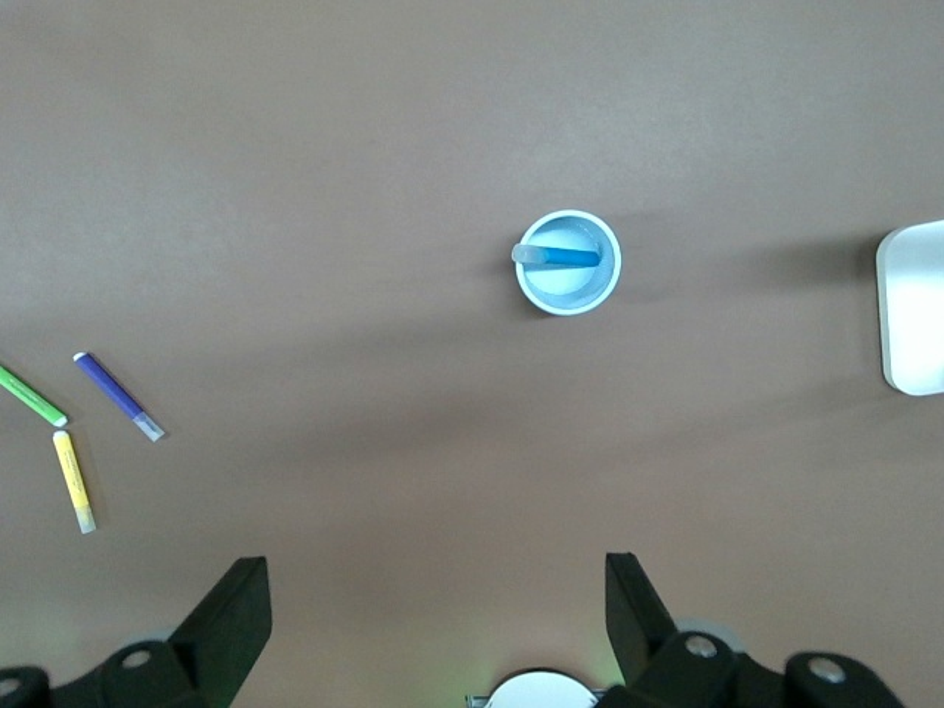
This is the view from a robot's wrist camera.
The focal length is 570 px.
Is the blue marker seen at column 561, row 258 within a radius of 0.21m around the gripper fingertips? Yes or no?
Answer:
no
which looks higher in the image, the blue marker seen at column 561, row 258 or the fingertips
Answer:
the blue marker seen at column 561, row 258
